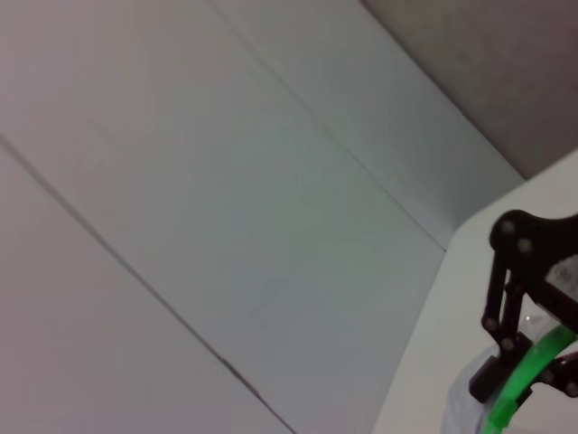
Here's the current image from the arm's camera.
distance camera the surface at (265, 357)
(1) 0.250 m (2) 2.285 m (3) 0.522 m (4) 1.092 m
3
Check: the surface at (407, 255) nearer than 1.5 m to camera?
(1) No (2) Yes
2
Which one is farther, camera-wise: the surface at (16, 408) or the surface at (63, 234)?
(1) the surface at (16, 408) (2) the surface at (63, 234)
2
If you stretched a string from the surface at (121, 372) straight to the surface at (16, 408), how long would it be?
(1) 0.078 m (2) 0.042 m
1
